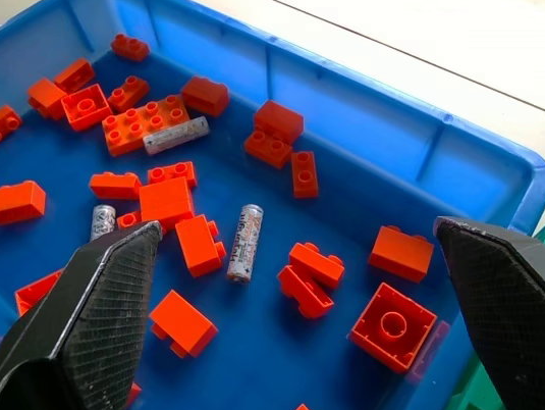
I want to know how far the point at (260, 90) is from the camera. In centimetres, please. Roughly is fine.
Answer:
approx. 28 cm
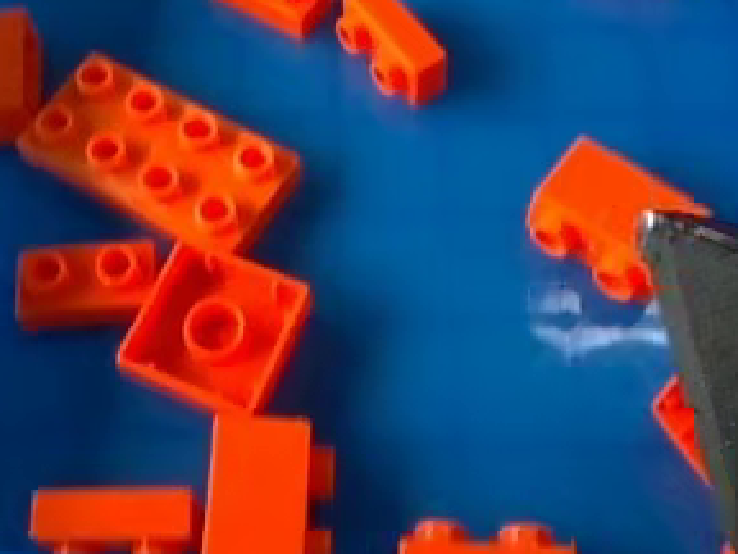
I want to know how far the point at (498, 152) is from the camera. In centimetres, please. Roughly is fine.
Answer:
approx. 23 cm
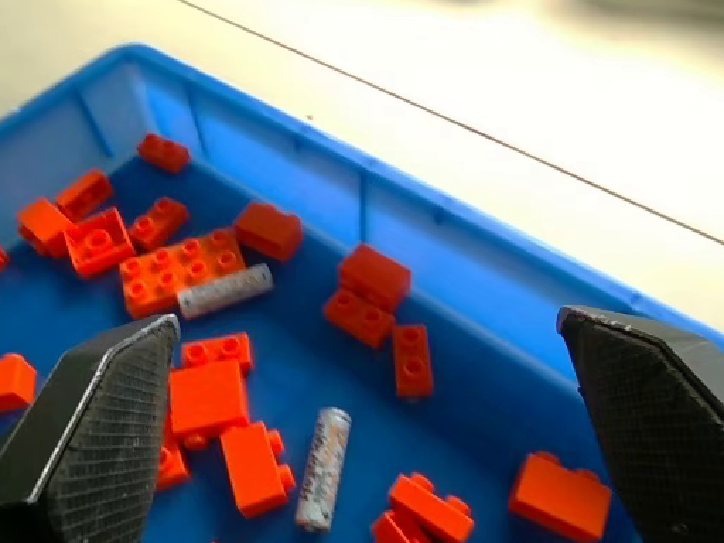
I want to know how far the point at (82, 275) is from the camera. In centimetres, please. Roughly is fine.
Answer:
approx. 27 cm
